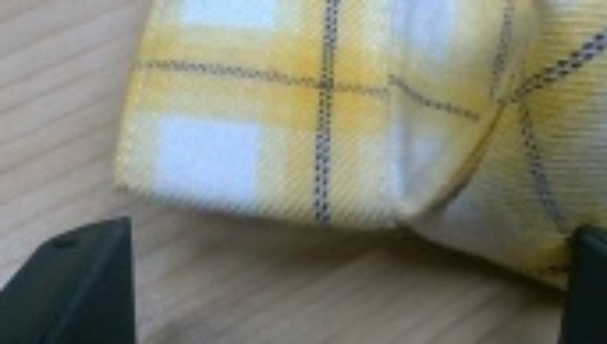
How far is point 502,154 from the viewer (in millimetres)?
97

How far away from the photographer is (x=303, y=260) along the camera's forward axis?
0.115 metres

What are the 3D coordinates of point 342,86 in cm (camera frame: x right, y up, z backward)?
(0.5, 1.2, -10.9)

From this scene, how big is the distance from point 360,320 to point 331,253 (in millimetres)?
12

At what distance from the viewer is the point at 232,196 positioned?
103mm

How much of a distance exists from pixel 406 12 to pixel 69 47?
0.060 metres

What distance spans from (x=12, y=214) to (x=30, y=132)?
0.016 meters

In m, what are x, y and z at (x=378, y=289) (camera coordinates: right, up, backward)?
(0.011, -0.017, -0.112)

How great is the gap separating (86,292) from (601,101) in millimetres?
62

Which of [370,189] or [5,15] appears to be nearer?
[370,189]

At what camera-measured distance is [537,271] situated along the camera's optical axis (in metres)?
0.106

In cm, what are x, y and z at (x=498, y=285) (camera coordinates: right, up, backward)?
(2.9, -1.7, -11.3)

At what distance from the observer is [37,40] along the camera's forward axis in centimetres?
13.9

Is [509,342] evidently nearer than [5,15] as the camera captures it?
Yes

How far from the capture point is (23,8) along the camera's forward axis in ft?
0.470

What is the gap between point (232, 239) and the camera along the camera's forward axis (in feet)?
0.381

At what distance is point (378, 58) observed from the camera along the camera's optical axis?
11.4 cm

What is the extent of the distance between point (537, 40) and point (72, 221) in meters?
0.071

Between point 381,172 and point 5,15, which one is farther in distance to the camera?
point 5,15

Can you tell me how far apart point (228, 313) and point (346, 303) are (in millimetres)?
17

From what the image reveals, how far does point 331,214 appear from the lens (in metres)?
0.101
